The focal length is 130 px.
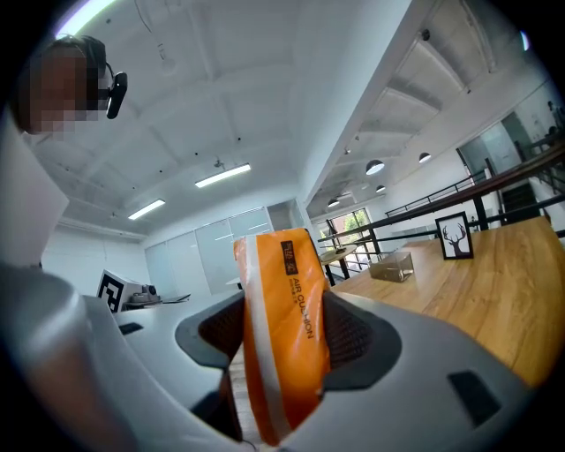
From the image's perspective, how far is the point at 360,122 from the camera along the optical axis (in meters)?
1.266

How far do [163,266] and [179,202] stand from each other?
6.932 feet

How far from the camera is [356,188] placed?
19.363 feet

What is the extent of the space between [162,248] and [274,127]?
4812mm

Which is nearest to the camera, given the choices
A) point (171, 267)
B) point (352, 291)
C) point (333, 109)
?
point (352, 291)

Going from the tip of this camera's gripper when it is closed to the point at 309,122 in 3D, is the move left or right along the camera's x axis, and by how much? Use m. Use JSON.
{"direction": "right", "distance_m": 0.443}

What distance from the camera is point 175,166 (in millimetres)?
2654

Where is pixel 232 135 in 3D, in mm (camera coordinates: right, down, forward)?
(-1204, -2078, 2597)

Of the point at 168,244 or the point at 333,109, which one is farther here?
the point at 168,244

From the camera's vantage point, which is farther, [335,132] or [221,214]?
[221,214]

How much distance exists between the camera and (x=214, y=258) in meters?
3.441

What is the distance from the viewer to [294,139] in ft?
9.851

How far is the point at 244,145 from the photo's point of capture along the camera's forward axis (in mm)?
2949

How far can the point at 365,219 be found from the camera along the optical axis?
6.285 metres

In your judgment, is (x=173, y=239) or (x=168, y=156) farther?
(x=173, y=239)

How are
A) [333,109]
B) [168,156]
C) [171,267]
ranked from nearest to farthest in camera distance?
[333,109], [168,156], [171,267]

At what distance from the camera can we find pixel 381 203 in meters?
5.956

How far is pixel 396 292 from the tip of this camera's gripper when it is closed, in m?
0.604

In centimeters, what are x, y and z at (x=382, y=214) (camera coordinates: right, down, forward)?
(494.3, -62.6, 591.5)

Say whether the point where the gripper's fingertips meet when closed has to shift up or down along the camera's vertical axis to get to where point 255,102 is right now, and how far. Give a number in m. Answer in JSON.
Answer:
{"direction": "up", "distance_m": 2.499}

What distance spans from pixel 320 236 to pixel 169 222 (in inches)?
235.42

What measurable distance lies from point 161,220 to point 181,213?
89.5 centimetres

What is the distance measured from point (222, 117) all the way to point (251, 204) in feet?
7.534

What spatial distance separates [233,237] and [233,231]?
0.175 metres

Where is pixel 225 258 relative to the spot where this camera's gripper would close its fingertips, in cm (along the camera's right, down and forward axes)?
(-164.4, 82.8, 335.6)

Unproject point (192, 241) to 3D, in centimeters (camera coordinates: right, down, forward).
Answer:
(-272.4, 44.5, 347.5)

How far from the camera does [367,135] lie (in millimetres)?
3556
